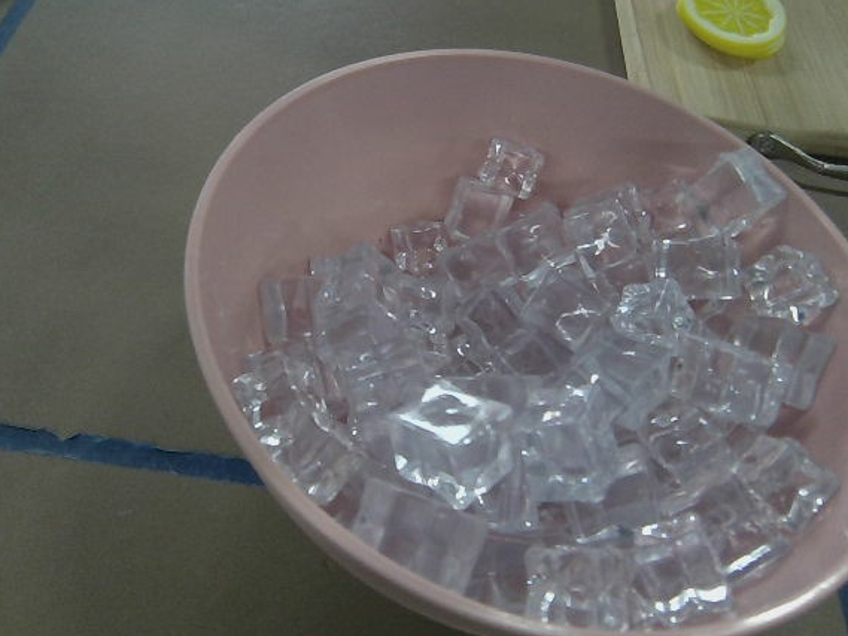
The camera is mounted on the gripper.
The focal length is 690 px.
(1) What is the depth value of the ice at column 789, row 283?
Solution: 9.1in
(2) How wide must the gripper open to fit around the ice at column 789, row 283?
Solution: 1.0in
